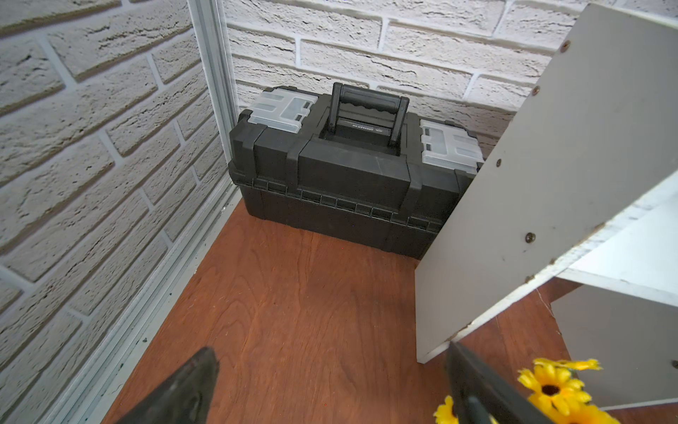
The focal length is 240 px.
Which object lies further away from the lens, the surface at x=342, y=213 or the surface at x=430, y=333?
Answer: The farther one is the surface at x=342, y=213.
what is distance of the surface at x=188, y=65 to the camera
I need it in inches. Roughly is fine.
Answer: The depth is 16 in.
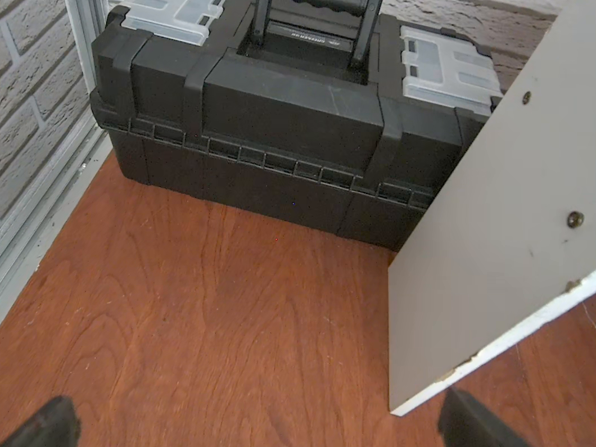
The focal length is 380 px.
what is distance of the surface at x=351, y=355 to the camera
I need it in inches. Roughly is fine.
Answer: The depth is 16 in.
